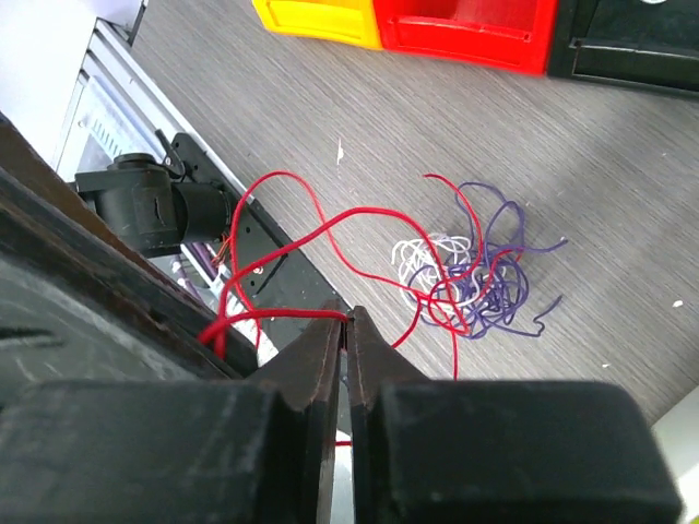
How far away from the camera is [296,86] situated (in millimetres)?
399

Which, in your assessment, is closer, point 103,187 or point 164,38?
point 103,187

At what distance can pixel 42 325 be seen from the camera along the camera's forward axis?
0.079 m

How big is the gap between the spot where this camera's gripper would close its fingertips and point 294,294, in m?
0.290

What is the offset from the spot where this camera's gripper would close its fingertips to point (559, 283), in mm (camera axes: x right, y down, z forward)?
(154, -2, 158)

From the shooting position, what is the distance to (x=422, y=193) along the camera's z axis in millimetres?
351

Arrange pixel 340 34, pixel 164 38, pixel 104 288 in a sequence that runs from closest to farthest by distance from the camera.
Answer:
pixel 104 288, pixel 340 34, pixel 164 38

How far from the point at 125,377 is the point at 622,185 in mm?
306

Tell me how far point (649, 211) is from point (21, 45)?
2.200 feet

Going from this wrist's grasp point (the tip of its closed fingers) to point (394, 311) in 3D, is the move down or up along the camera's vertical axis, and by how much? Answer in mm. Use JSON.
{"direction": "down", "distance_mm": 26}

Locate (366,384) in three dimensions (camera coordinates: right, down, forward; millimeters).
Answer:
(3, 23, 80)

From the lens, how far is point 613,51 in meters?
0.235

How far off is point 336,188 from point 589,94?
20.9 cm

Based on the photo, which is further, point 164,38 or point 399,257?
point 164,38

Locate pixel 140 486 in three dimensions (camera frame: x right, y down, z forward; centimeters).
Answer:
(-1.5, 1.6, 2.9)

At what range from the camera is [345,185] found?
15.23 inches

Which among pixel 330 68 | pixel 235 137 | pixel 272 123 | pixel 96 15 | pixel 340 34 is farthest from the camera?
pixel 96 15

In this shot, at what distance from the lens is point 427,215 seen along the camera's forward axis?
0.351 meters

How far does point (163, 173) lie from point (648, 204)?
0.369 m

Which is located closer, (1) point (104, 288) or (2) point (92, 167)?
(1) point (104, 288)

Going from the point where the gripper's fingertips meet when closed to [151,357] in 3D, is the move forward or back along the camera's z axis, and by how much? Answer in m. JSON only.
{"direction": "back", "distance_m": 0.067}

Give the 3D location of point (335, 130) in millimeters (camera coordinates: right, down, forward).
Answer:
(-14, -118, 384)

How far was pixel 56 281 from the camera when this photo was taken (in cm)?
7.5

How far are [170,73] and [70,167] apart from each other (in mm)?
255

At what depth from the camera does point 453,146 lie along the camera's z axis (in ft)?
1.090

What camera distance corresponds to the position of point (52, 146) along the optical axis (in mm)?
626

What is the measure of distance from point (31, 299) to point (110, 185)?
303 millimetres
